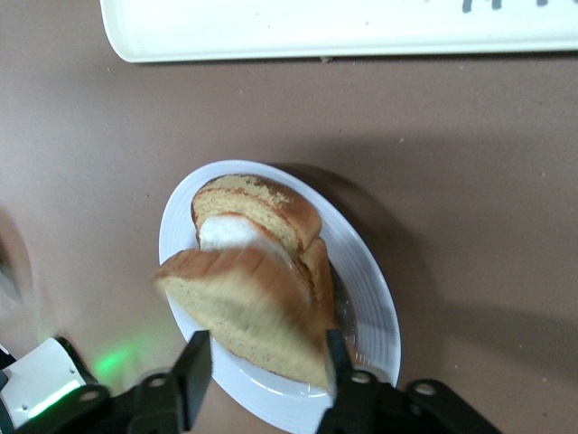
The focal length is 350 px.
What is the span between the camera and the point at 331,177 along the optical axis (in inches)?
9.10

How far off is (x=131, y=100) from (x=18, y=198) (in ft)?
1.305

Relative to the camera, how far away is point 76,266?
519mm

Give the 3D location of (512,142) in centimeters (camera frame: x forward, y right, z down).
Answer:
(16.9, 10.8, -3.7)

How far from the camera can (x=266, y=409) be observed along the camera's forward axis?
29.1 cm

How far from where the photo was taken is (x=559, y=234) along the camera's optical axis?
16.8 centimetres

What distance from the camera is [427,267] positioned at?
0.694 feet

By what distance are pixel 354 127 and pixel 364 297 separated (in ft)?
0.334

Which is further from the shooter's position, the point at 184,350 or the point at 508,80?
the point at 508,80

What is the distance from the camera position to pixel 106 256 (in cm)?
45.2

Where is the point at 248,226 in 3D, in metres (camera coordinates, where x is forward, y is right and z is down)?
(0.212, -0.025, 0.005)

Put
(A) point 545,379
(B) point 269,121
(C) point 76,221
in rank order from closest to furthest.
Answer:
(A) point 545,379 < (B) point 269,121 < (C) point 76,221

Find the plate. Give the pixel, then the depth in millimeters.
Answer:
(366, 289), 203 millimeters

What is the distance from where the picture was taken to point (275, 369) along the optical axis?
0.222m

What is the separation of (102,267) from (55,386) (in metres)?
0.290

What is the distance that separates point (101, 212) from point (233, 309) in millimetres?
312

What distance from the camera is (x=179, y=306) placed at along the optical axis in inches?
8.86

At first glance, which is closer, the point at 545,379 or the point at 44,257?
the point at 545,379
